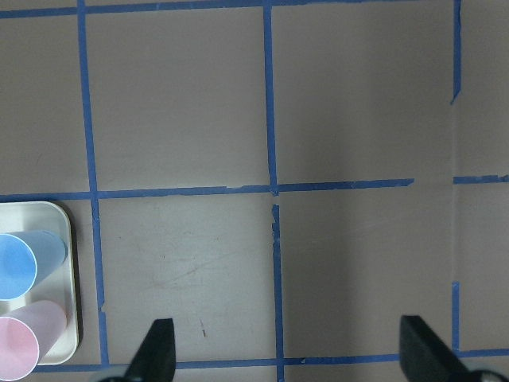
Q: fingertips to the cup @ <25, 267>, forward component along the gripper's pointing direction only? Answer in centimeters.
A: 31.0 centimeters
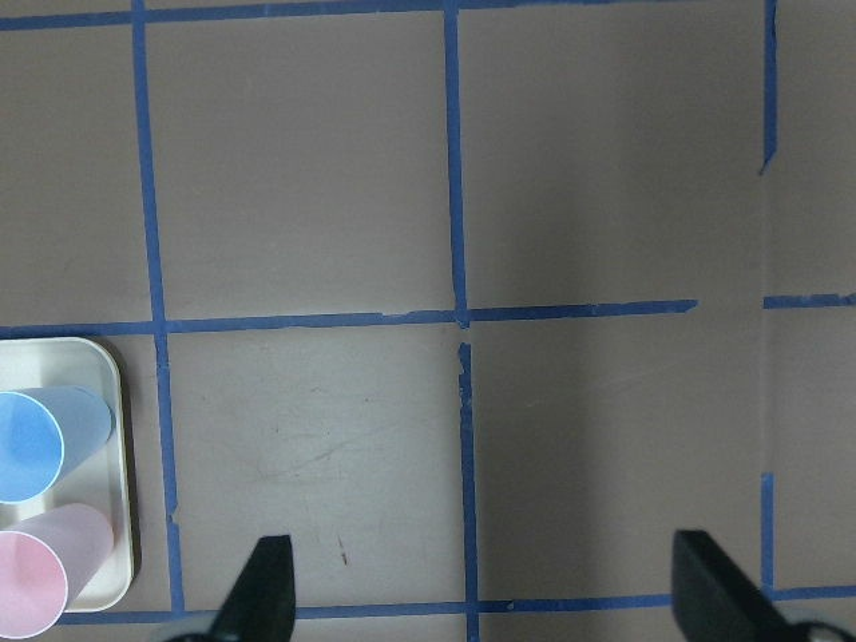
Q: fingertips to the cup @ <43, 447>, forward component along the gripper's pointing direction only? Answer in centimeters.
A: 31.1 centimeters
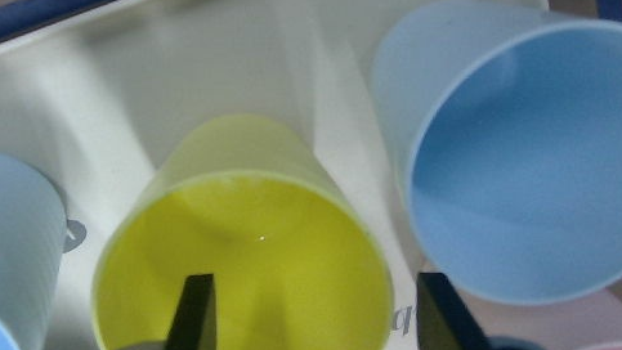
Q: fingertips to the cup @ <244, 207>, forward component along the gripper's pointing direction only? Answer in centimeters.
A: 6.3 centimeters
